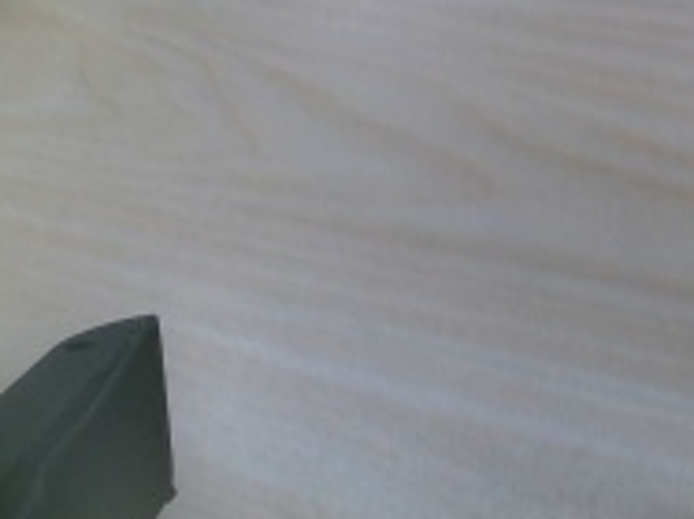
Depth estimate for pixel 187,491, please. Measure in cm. 14.7cm
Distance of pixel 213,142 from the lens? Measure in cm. 19.6cm
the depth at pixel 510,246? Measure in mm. 164mm
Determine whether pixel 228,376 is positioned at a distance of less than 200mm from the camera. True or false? True
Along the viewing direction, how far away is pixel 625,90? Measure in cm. 18.1cm
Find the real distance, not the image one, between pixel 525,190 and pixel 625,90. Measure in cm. 3.6cm
